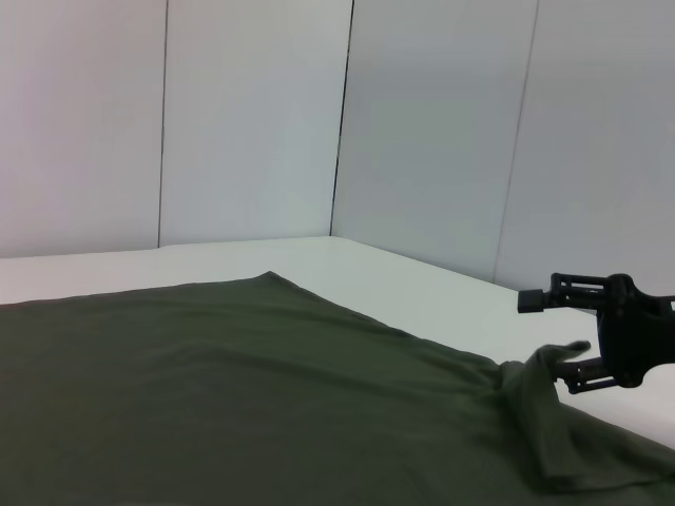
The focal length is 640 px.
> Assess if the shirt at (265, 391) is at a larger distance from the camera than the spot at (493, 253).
no
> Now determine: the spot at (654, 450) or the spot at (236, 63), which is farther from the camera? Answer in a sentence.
Between the spot at (654, 450) and the spot at (236, 63), the object deeper in the scene is the spot at (236, 63).
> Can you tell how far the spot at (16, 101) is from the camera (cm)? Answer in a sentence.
The spot at (16, 101) sits 85.4 cm from the camera.
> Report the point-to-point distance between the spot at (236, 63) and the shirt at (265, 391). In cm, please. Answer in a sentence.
The Euclidean distance from the spot at (236, 63) to the shirt at (265, 391) measures 67.3 cm.
